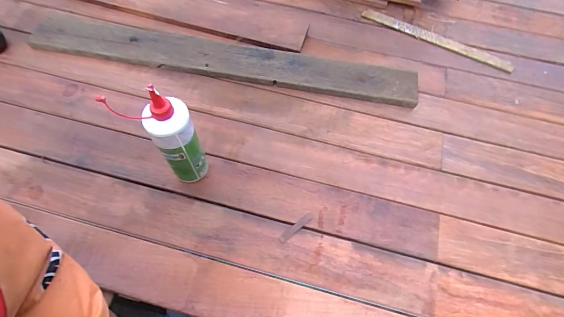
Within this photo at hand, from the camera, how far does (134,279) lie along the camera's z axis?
533mm

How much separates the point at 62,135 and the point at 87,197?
0.147 m

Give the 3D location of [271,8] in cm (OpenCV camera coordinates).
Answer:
(-2.7, -38.2, 83.1)

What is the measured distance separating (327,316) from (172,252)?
0.278 m

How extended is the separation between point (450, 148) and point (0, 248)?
0.710 metres

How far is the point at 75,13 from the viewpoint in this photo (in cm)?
81.6

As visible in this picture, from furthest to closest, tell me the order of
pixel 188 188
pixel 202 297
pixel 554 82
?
pixel 554 82
pixel 188 188
pixel 202 297

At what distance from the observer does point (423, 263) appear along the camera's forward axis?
1.860 feet

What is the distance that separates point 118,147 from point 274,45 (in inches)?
15.82

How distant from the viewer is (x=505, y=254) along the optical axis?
57.6 centimetres

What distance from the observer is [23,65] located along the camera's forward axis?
734 mm

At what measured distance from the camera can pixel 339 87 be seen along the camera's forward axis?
717 millimetres

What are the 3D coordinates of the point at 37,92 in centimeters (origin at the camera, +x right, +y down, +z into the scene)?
(-52.0, -14.1, 69.4)

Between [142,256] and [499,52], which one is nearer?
[142,256]

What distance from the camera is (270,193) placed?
2.013 ft

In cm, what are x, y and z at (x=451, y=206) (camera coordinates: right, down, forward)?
(31.9, 9.0, 61.4)

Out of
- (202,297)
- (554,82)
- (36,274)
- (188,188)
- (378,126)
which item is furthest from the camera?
(554,82)

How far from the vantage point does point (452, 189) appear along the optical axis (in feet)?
2.066

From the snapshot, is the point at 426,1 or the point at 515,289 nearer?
the point at 515,289

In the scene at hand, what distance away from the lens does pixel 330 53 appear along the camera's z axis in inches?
30.53

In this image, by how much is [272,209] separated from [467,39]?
66.1 centimetres

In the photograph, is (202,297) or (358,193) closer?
(202,297)

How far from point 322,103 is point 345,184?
195mm
